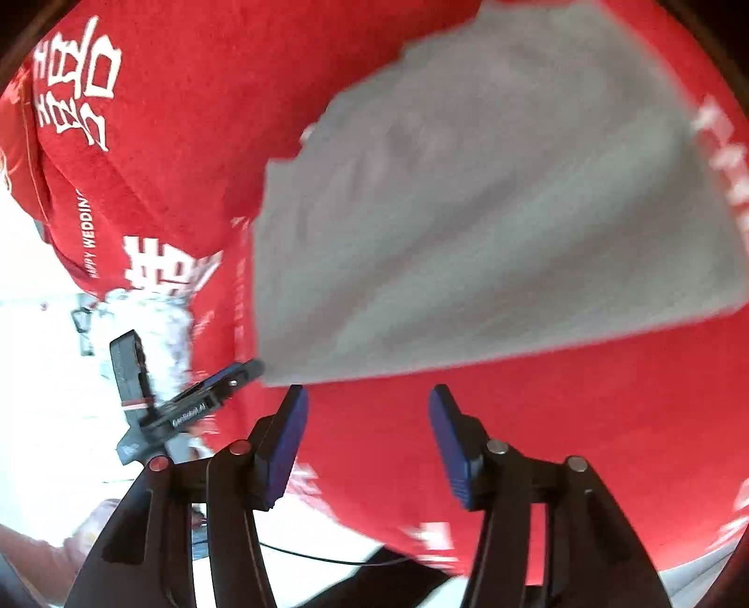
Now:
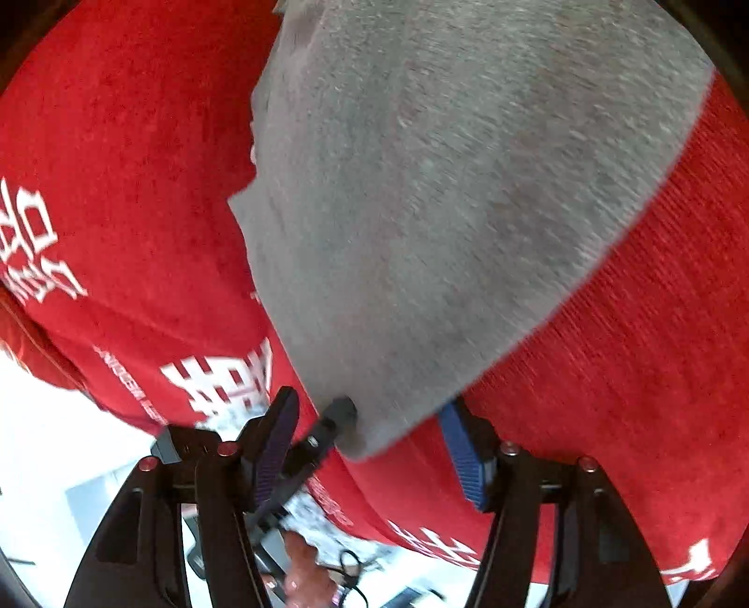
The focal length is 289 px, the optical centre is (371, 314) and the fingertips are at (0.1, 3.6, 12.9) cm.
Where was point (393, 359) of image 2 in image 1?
[321, 351]
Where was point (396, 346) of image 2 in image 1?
[331, 346]
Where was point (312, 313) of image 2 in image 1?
[292, 287]
